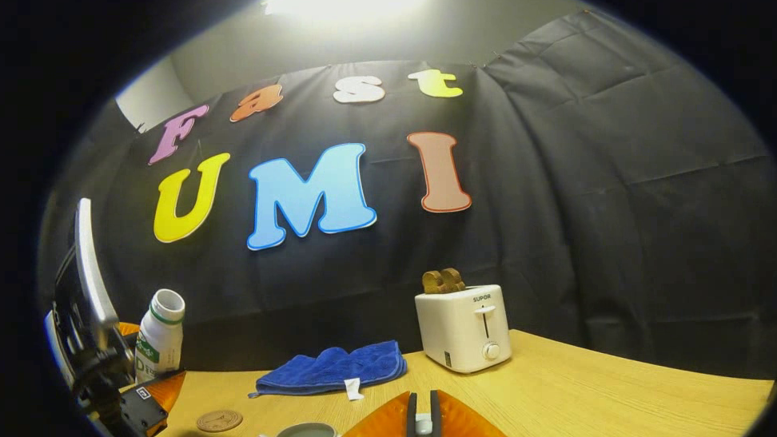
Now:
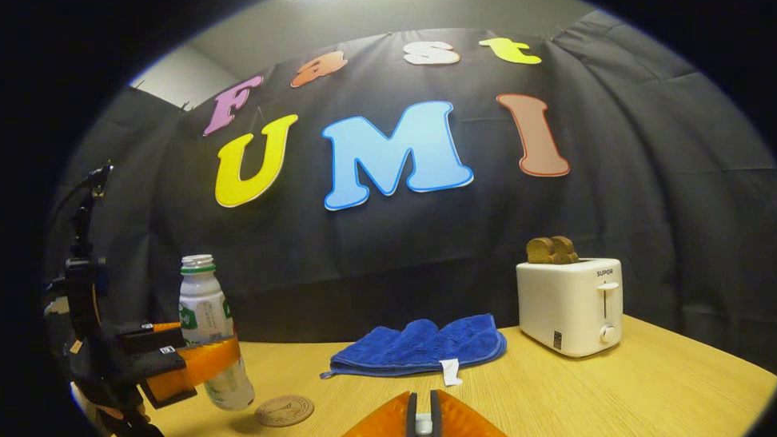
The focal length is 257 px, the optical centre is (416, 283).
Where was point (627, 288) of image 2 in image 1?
[525, 308]
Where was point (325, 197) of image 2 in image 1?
[248, 237]
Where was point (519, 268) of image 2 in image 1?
[417, 298]
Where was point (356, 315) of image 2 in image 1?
[275, 345]
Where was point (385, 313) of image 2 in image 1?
[300, 343]
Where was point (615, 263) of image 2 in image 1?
[495, 288]
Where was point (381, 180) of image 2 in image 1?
[296, 222]
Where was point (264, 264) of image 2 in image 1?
[196, 299]
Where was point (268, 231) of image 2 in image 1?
[200, 267]
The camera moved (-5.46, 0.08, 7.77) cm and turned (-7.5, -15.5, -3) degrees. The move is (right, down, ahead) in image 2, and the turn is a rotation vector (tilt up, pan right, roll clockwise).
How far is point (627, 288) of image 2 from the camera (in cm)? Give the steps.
In image 1: (525, 308)
Lens distortion: too large to triangulate
Depth ≈ 51.5 cm
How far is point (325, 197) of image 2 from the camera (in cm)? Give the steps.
In image 1: (248, 237)
Lens distortion: too large to triangulate
Depth ≈ 63.8 cm
